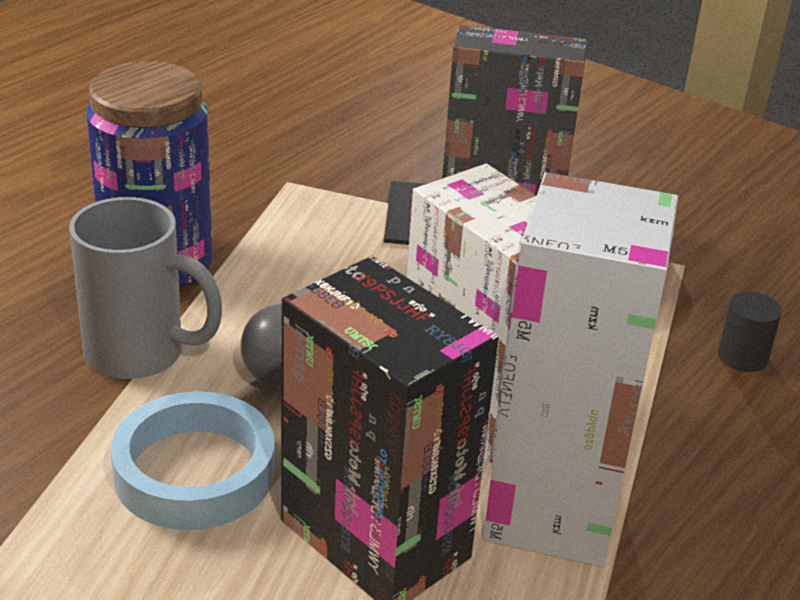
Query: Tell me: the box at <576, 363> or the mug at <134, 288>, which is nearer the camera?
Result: Should be the box.
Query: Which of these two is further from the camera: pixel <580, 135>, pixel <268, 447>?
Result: Probably pixel <580, 135>.
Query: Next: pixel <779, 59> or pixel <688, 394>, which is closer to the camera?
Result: The nearer one is pixel <688, 394>.
